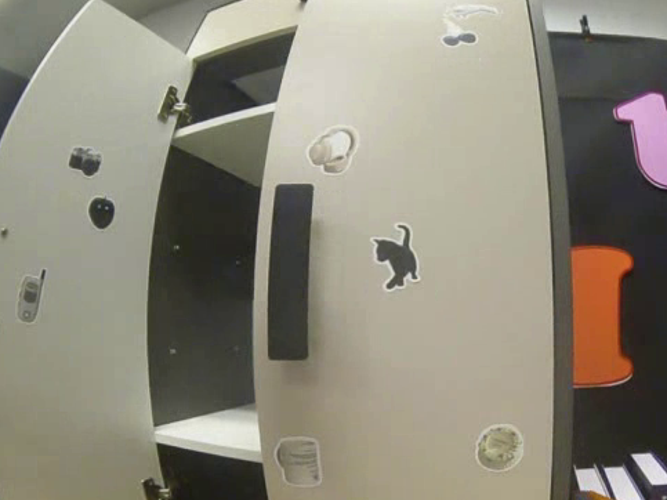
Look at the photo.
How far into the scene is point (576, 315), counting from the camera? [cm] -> Depth: 76.7 centimeters.
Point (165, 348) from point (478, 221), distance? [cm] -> I get 47.8 centimeters.
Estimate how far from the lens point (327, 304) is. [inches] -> Around 16.6 inches.
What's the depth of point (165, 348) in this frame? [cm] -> Its depth is about 60.8 centimeters.
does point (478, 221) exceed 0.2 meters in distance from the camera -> Yes
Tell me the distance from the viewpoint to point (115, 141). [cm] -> It's about 51.5 centimeters away.
